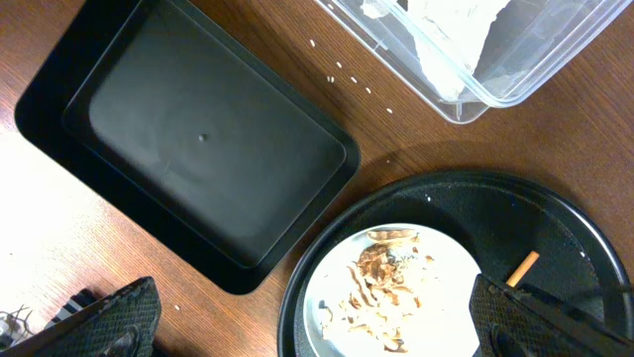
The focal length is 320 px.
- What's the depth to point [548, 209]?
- Roughly 32.4 centimetres.
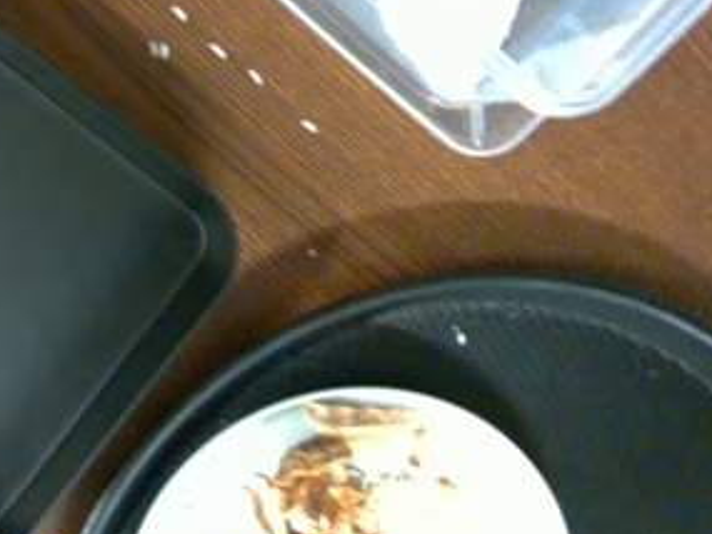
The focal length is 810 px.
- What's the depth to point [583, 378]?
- Roughly 36.1 centimetres.
